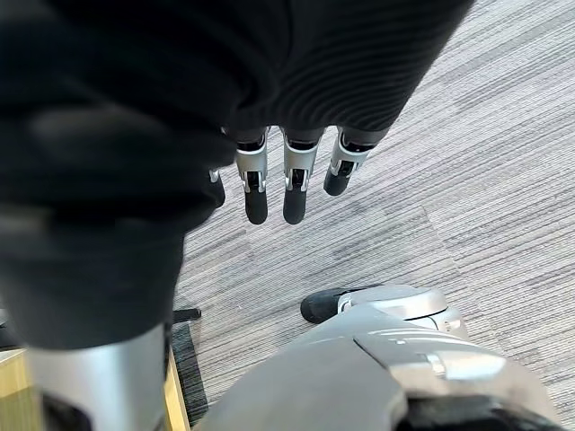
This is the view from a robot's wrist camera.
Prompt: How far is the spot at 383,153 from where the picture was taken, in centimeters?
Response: 56.6 cm.

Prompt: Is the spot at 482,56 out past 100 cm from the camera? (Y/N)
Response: N.

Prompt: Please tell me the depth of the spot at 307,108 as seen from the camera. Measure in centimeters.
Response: 7.5 cm.

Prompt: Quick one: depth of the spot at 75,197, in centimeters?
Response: 4.1 cm.

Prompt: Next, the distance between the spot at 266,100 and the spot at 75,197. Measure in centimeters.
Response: 4.4 cm.

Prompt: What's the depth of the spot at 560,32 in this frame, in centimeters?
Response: 48.4 cm.

